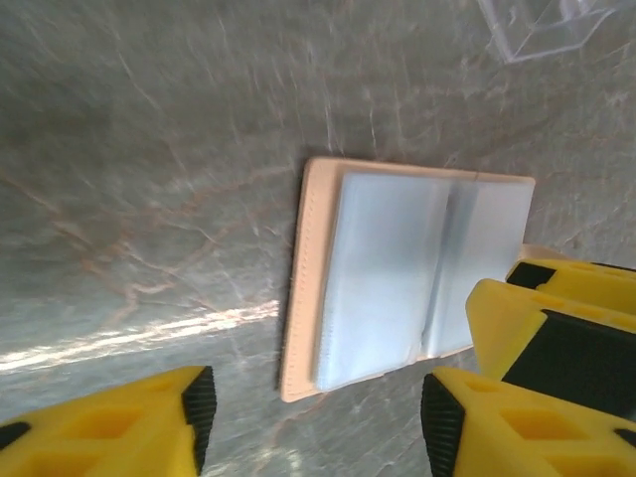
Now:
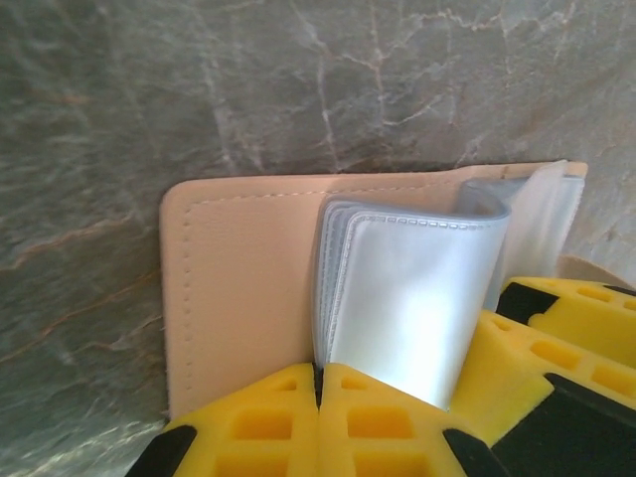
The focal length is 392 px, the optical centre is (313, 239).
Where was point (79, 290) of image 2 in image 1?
[267, 198]
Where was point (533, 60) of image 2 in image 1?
[485, 111]
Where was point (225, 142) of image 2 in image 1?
[329, 140]
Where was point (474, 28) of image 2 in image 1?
[447, 94]
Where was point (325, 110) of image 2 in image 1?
[372, 130]
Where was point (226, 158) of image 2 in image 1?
[329, 147]
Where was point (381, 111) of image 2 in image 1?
[399, 132]
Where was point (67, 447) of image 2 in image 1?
[246, 283]
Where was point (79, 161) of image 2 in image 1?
[278, 140]
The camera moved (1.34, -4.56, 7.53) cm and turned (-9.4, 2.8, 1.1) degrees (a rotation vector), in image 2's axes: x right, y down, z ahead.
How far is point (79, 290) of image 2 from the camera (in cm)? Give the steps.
Match in image 1: (267, 198)
Lens distortion: small
Without the rotation = (267, 198) rotated by (9.4, -2.8, -1.1) degrees = (244, 132)
Disparity in x = 244 - 79 = 165 px
Pixels from centre = 244 - 313 = -69 px
Depth = (focal length * move right - pixels from centre * move ahead) / disparity = (392 * 1.34 - (-69) * 7.53) / 165 = (525.28 - (-519.57)) / 165 = 1044.85 / 165 = 6.3 cm
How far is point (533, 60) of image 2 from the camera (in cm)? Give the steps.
Match in image 1: (485, 111)
Lens distortion: small
Without the rotation = (485, 111) rotated by (9.4, -2.8, -1.1) degrees = (471, 35)
Disparity in x = 471 - 533 = -62 px
Pixels from centre = 471 - 313 = 158 px
Depth = (focal length * move right - pixels from centre * move ahead) / disparity = (392 * 1.34 - 158 * 7.53) / (-62) = (525.28 - 1189.74) / (-62) = -664.46 / (-62) = 10.7 cm
